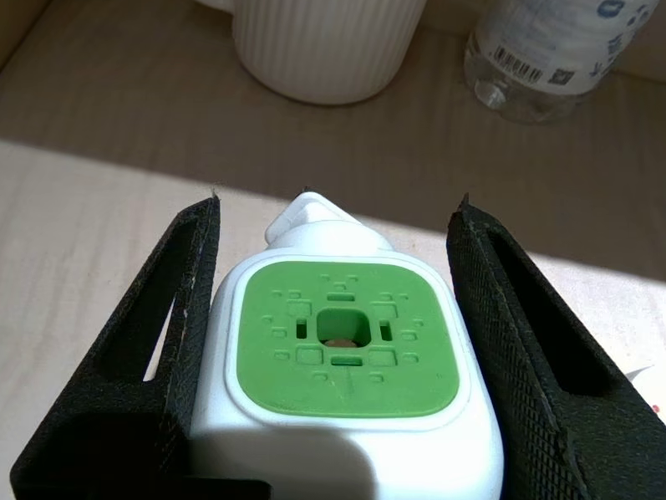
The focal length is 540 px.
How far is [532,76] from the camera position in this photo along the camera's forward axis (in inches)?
10.34

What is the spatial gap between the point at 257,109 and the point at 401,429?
20.5cm

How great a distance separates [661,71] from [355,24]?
200 mm

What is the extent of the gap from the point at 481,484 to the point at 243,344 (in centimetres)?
4.1

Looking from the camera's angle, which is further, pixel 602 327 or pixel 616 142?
pixel 616 142

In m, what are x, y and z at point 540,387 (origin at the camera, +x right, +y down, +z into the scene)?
(0.030, 0.020, 0.081)

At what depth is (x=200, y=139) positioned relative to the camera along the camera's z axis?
0.783 ft

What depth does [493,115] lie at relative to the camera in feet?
0.949

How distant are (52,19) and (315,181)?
160 millimetres

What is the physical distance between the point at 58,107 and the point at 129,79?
0.118 feet

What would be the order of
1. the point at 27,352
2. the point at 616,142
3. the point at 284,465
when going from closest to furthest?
1. the point at 284,465
2. the point at 27,352
3. the point at 616,142

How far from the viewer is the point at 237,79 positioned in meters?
0.264

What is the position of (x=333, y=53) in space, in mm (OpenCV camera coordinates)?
(0, -88, 241)

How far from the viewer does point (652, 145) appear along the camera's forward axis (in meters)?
0.300

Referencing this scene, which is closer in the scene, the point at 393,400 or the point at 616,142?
the point at 393,400

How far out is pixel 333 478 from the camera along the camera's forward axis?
76mm

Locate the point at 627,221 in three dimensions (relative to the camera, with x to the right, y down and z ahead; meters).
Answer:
(0.139, -0.014, 0.267)

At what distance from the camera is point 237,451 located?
0.254 ft

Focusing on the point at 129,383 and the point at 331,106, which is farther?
the point at 331,106

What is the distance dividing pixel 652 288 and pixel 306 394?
8.65 inches

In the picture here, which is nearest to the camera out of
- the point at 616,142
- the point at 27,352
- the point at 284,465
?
the point at 284,465

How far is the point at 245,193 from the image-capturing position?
0.750 feet

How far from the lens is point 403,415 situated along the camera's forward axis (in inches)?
3.21
